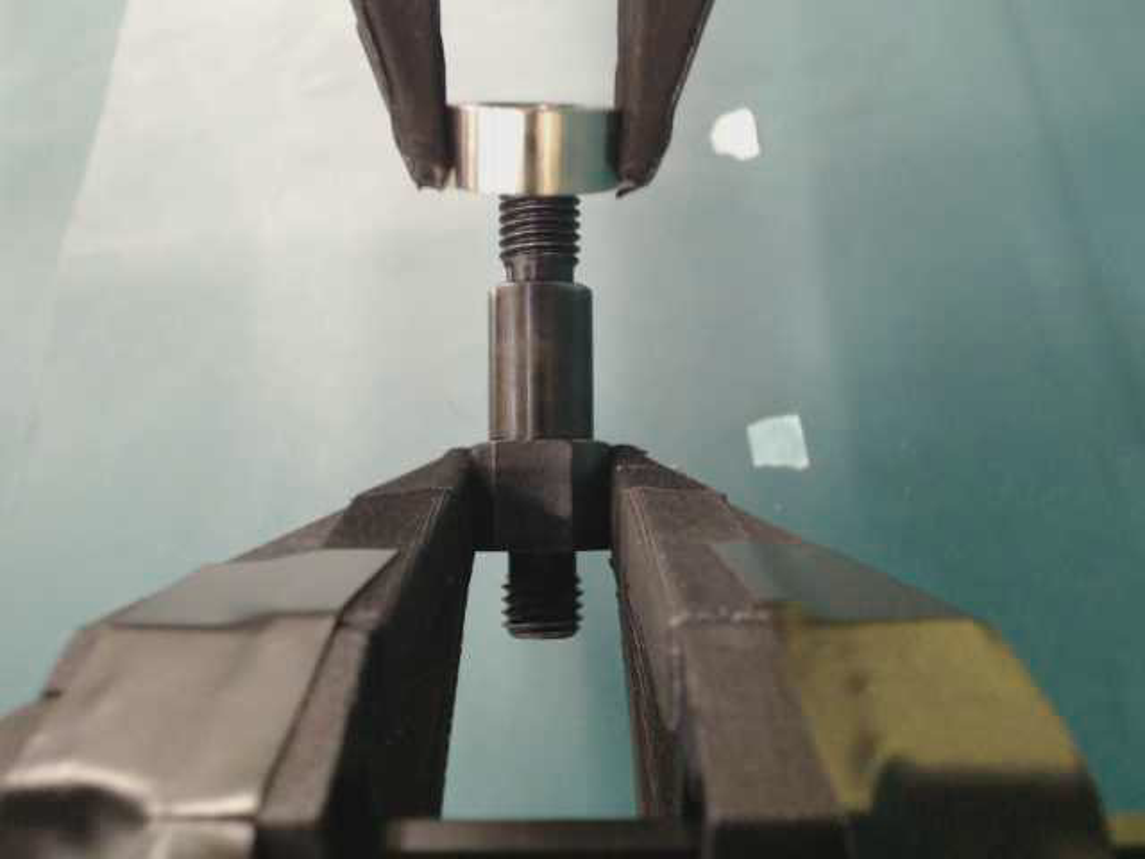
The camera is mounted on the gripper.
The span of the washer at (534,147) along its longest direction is 1.8 cm.
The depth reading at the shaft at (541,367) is 13.1 cm.
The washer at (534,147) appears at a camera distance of 12.8 cm.
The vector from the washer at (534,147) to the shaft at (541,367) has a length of 2.4 cm.
